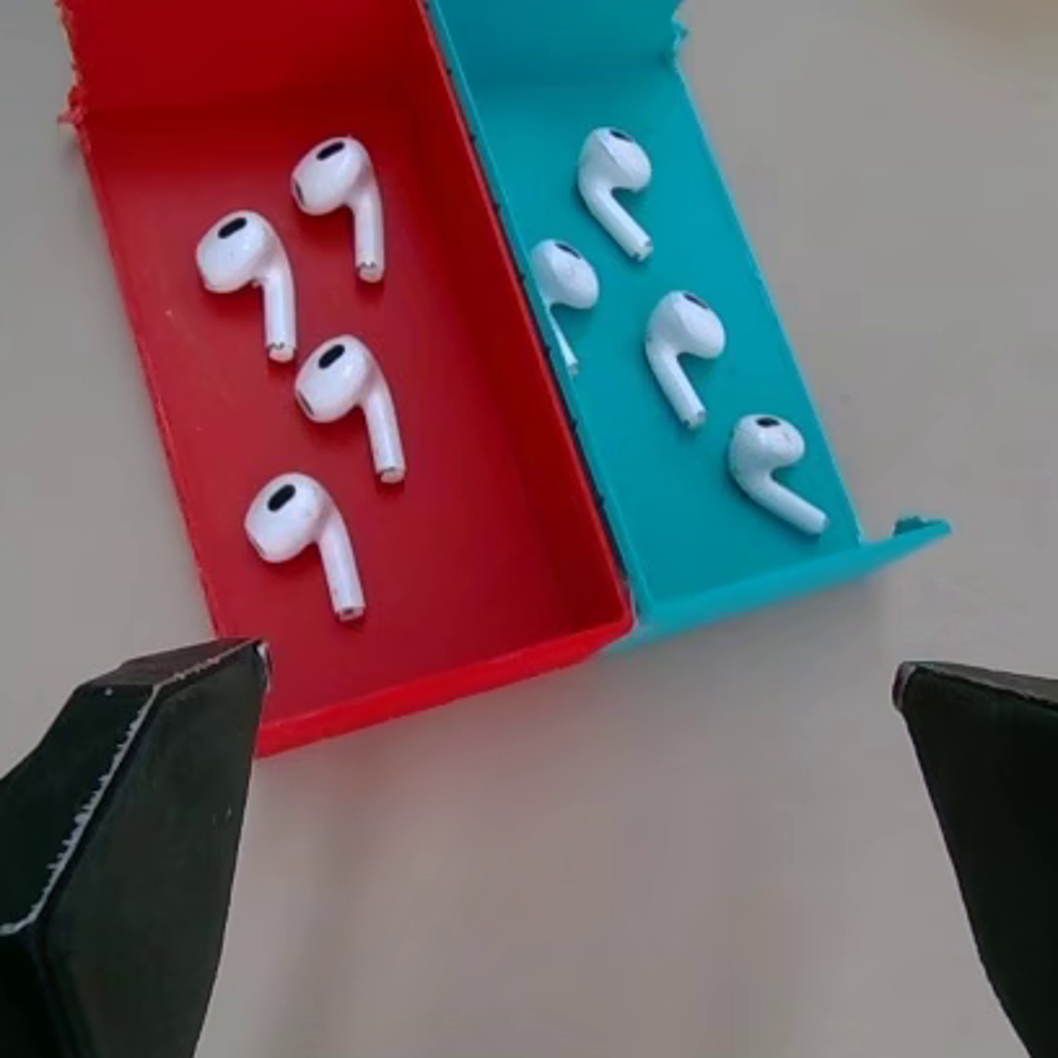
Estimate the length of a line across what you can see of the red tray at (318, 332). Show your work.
True size ≈ 7.9 cm
Edges: (148, 383), (513, 275)
Size in pixels = √((513 − 148)² + (383 − 275)²) = 381 px
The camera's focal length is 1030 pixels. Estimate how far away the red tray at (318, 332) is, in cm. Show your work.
Distance from the camera = focal length × true size ÷ size in pixels = 1030 × 7.9 ÷ 381 = 21.4 cm
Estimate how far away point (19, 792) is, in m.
0.07
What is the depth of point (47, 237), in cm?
21.9
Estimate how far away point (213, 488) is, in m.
0.21
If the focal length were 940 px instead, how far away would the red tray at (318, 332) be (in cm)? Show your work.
Distance from the camera = focal length × true size ÷ size in pixels = 940 × 7.9 ÷ 381 = 19.5 cm
